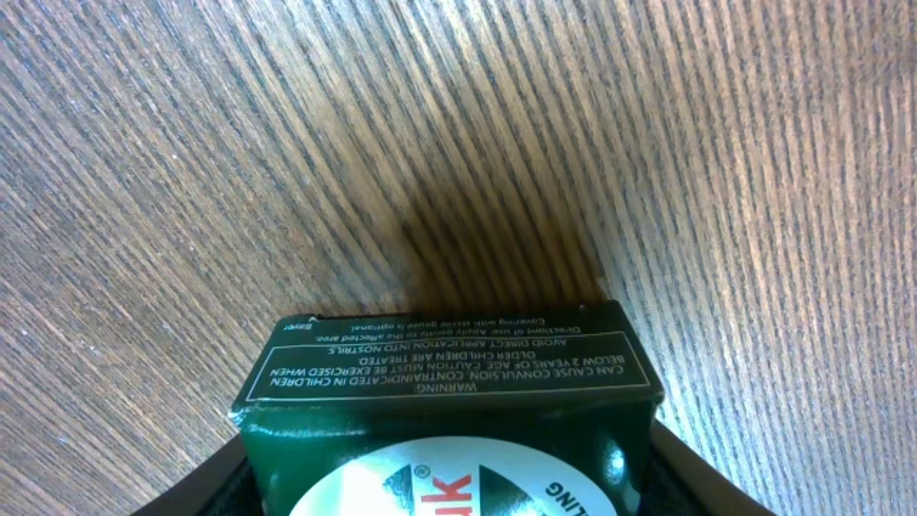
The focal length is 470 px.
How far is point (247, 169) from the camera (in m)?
0.08
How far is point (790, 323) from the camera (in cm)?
9.2
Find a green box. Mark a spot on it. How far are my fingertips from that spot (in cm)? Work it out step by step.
Where the fingertips would meet: at (455, 424), depth: about 9.5 cm
Green box: at (409, 414), depth: about 6.6 cm
Ahead = object depth - fingertip depth = 6.6 - 9.5 = -2.9 cm
Right of the fingertips: about -0.6 cm
Down from the fingertips: about -1.1 cm
Straight-line distance = sqrt(ahead^2 + right^2 + down^2) = sqrt((-2.9)^2 + (-0.6)^2 + (-1.1)^2) = 3.2 cm
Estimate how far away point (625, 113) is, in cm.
7.6
